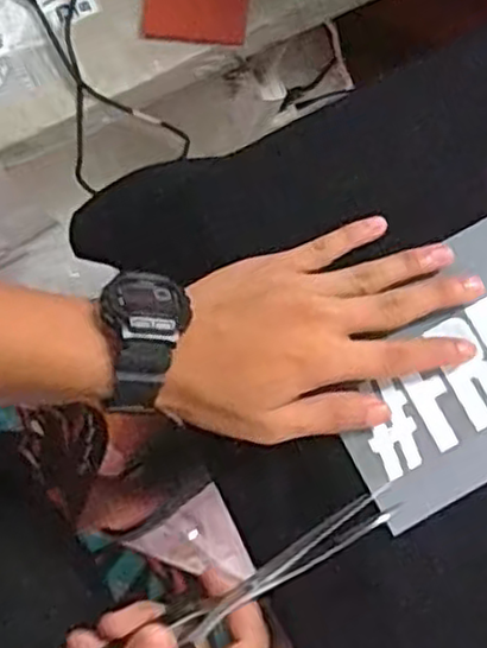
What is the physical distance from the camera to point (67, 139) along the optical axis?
0.62 m

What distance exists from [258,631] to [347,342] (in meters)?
0.15

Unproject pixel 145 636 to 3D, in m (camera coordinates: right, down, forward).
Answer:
(-0.039, 0.131, 0.367)

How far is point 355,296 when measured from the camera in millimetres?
414

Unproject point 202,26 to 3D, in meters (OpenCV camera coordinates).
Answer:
(-0.031, -0.228, 0.589)

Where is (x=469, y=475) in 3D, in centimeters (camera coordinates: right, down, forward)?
(12.0, 7.8, 41.8)

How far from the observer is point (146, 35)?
0.59 meters

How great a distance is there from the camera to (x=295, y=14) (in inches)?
23.12

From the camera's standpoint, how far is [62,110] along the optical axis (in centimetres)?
60.4

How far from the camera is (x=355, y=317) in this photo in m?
0.41

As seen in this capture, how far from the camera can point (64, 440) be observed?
2.562 ft

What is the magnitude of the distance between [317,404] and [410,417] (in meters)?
0.05

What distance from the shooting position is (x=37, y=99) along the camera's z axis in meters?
0.60

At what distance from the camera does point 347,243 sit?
16.86 inches
